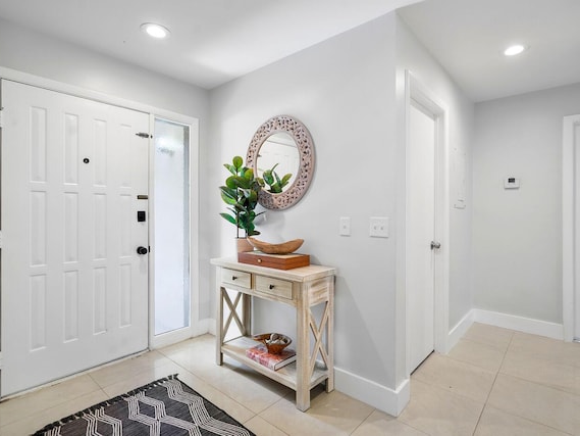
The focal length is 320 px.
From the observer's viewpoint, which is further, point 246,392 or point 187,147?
point 187,147

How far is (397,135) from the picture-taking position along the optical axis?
196cm

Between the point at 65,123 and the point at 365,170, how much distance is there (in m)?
2.17

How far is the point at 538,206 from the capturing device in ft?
10.3

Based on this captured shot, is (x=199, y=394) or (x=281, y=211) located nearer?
(x=199, y=394)

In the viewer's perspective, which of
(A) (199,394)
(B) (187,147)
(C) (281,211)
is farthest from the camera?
(B) (187,147)

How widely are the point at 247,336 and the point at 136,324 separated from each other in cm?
94

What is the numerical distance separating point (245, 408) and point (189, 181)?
204 centimetres

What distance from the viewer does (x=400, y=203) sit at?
198 centimetres

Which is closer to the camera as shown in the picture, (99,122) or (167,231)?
(99,122)

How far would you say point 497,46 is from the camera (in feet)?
7.57

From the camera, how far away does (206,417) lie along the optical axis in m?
1.94

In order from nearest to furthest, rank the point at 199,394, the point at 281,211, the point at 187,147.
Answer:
the point at 199,394, the point at 281,211, the point at 187,147

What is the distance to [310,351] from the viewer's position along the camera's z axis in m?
2.32

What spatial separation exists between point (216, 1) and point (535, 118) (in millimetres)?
3169

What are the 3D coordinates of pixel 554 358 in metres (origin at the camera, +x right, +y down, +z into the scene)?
(2.22, 1.18, 2.62)

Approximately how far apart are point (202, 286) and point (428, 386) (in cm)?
217

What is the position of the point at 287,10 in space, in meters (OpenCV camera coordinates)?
(-0.01, -1.28, 2.00)

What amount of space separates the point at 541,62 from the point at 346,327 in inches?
104

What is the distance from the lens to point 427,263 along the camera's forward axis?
8.78ft

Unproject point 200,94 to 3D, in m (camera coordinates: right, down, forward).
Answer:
(-0.89, -1.23, 3.25)

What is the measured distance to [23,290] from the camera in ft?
7.34

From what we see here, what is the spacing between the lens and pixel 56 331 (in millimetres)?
2375
